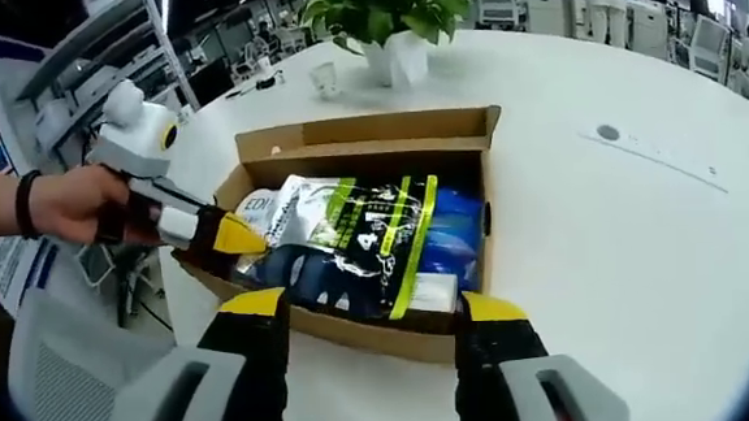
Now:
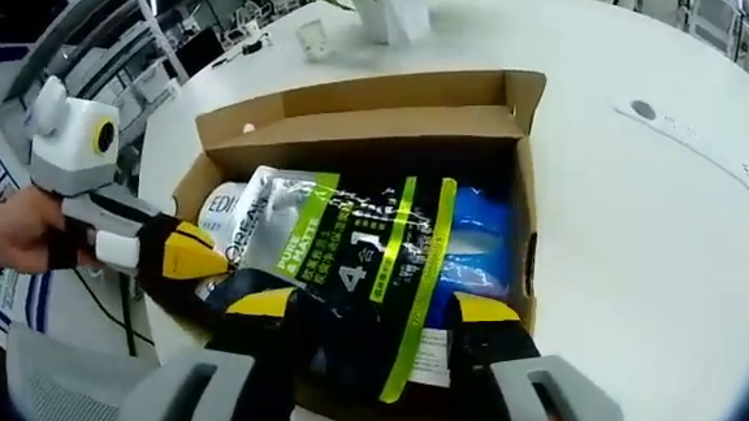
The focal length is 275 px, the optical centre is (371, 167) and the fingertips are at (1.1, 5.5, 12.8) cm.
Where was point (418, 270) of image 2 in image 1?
[412, 233]
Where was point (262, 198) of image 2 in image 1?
[293, 197]
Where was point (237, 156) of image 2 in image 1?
[268, 168]
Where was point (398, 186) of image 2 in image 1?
[397, 182]
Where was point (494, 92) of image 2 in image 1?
[476, 125]
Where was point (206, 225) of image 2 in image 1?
[243, 219]
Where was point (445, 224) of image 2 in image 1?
[430, 205]
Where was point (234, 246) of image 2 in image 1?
[271, 232]
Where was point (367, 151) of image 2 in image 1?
[375, 162]
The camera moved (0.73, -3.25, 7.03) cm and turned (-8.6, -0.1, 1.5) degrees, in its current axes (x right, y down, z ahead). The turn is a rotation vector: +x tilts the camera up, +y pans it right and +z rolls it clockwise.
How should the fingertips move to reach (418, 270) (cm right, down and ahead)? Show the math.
In image 1: (412, 233)
Lens distortion: small
With the camera's turn undone = (412, 233) rotated by (8.6, 0.1, -1.5) degrees = (413, 190)
Disparity in y = 190 − 270 = -80 px
Pixels from centre = 190 − 167 = 23 px
Depth = (focal length × move down − pixels from centre × move ahead) ÷ disparity = (275 × (-3.25) − 23 × 7.03) ÷ (-80) = (-893.75 − 161.69) ÷ (-80) = -1055.44 ÷ (-80) = 13.2 cm
Right of the camera ≈ 2.4 cm
Down from the camera ≈ 5.2 cm
Offset = (right, down, depth) − fingertips = (2.4, 5.2, 13.2) − (1.1, 5.5, 12.8) = (1.3, -0.3, 0.4) cm
Between the fingers? yes
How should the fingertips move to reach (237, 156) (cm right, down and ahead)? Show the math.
In image 1: (268, 168)
Lens distortion: too large to triangulate
Depth ≈ 23.9 cm
Right of the camera ≈ -12.7 cm
Down from the camera ≈ -1.1 cm
Offset = (right, down, depth) − fingertips = (-12.7, -1.1, 23.9) − (1.1, 5.5, 12.8) = (-13.8, -6.6, 11.1) cm
Between the fingers? no
